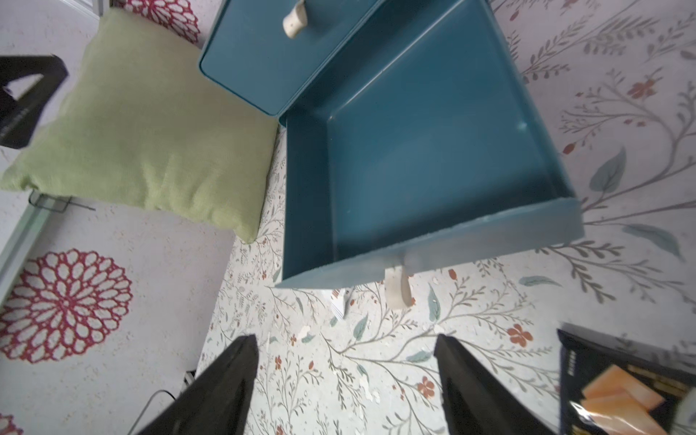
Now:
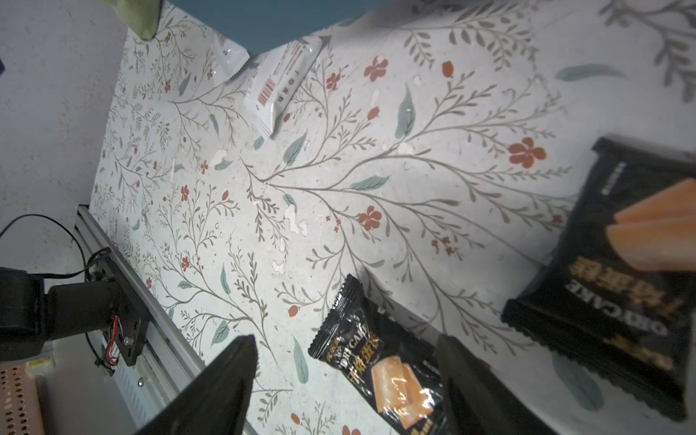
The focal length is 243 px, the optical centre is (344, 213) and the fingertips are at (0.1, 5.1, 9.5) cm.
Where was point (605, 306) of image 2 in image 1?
out of view
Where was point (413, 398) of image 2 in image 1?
out of view
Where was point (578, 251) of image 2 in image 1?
[572, 420]
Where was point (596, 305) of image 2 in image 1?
out of view
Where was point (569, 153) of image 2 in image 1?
[546, 336]
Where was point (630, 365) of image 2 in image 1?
out of view
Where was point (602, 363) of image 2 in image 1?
out of view
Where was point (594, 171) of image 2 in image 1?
[562, 354]
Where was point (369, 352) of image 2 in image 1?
out of view
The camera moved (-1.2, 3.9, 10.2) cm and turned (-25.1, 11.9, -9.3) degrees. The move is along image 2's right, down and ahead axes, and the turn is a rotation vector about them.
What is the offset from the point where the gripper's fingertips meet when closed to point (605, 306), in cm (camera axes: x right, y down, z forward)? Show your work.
Same point in image 1: out of view, so can't triangulate
Estimated depth ≈ 9.0 cm
Right of the camera ≈ 9.7 cm
Down from the camera ≈ 3.2 cm
Offset = (right, down, depth) − fingertips = (9.7, 3.2, 9.0) − (0.1, 5.1, 9.5) = (9.6, -1.9, -0.5) cm
Between the fingers? no
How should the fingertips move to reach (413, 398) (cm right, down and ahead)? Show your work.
Same point in image 1: out of view, so can't triangulate
Estimated depth ≈ 12.3 cm
Right of the camera ≈ 3.5 cm
Down from the camera ≈ 8.7 cm
Offset = (right, down, depth) − fingertips = (3.5, 8.7, 12.3) − (0.1, 5.1, 9.5) = (3.4, 3.6, 2.8) cm
Between the fingers? no
